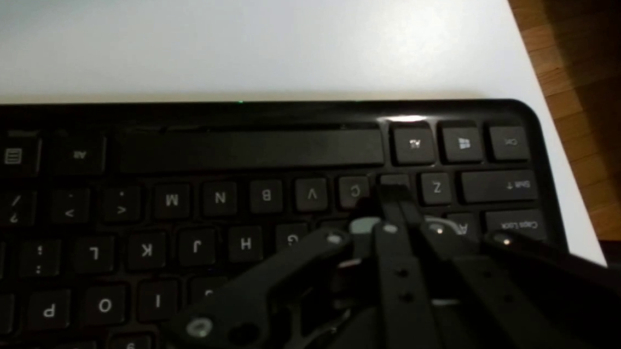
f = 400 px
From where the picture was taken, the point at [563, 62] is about 104.4 centimetres away.
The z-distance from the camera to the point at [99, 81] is 18.7 centimetres.
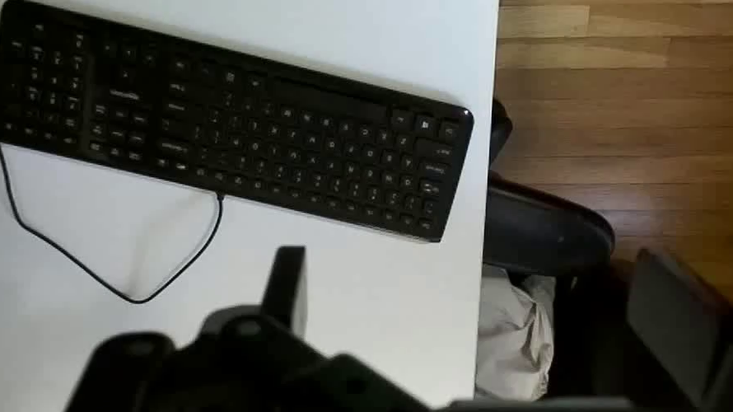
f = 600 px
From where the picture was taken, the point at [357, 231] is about 62.3 centimetres away.
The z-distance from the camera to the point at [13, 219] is 62.4 centimetres.
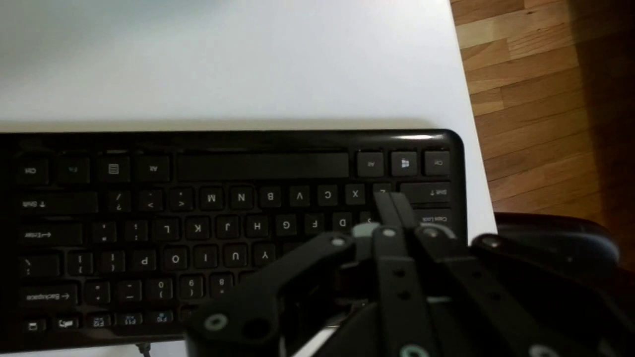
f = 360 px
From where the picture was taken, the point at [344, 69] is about 25.7 centimetres away.
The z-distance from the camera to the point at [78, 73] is 24.0 centimetres.
